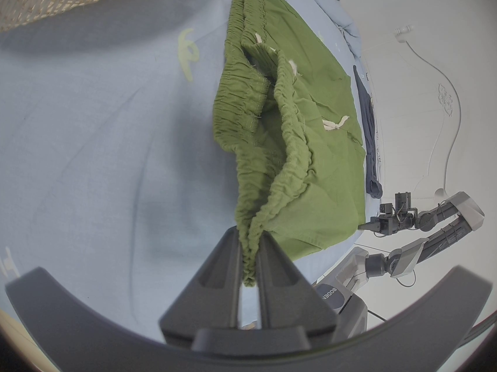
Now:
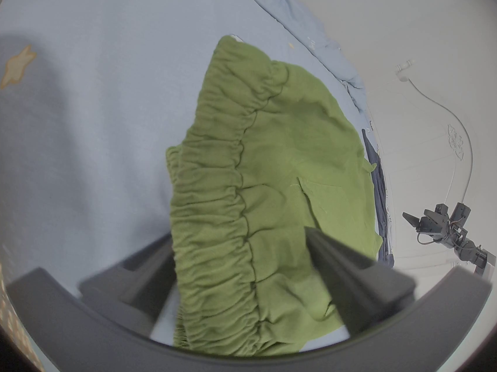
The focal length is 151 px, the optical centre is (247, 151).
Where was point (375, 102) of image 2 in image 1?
[373, 57]
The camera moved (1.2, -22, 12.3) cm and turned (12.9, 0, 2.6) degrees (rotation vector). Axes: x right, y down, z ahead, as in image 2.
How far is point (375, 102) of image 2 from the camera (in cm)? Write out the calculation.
Same point in image 1: (373, 57)
Lens distortion: too large to triangulate
Estimated depth ≈ 93.1 cm
